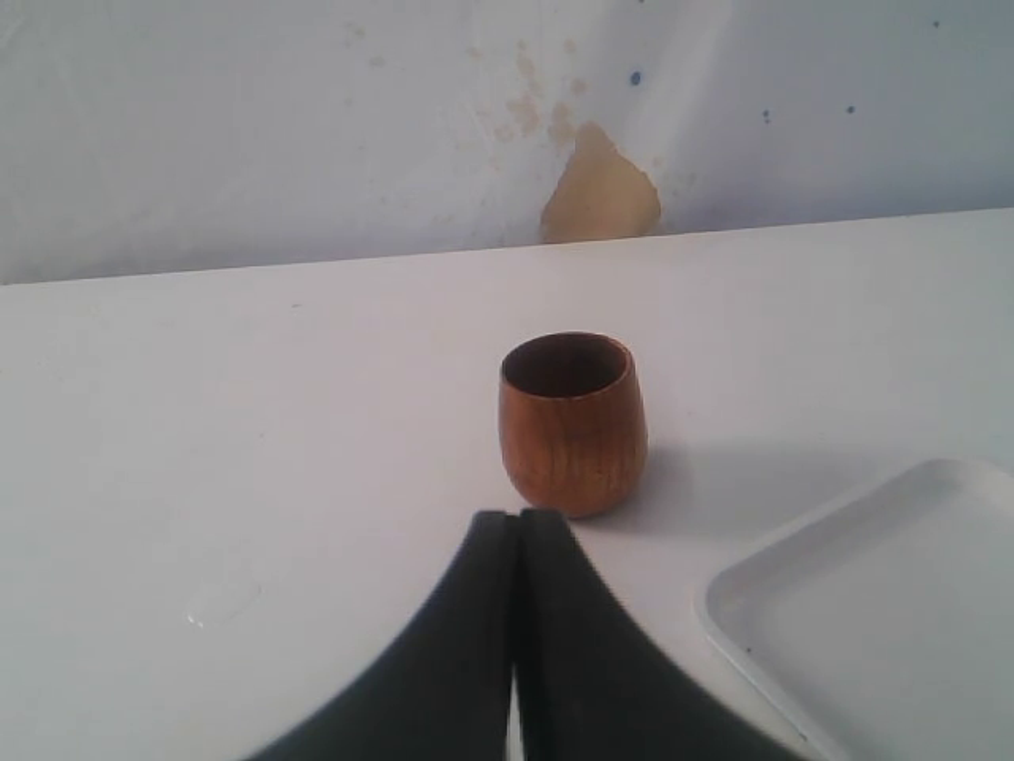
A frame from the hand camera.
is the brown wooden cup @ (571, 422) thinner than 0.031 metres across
no

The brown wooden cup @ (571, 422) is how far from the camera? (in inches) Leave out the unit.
14.1

